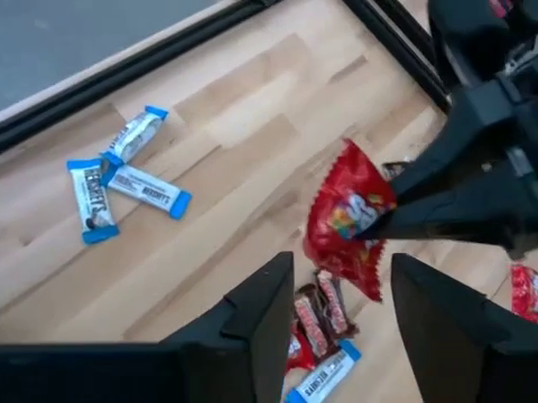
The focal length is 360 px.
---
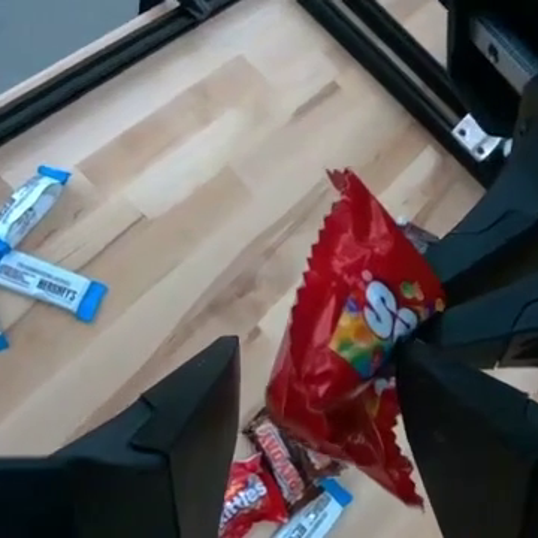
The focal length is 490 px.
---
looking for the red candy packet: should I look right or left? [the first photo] right
